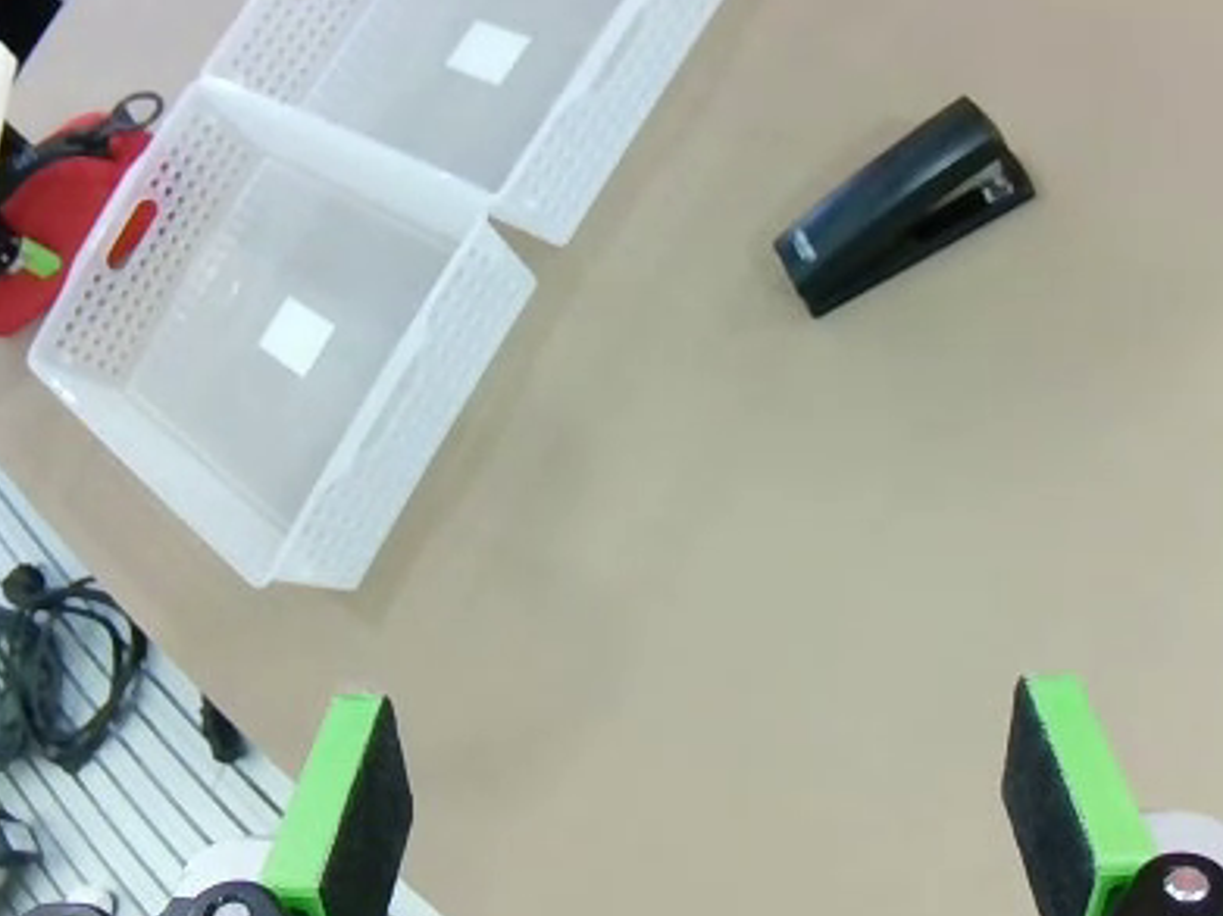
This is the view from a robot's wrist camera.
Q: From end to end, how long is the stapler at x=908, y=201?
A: 111 mm.
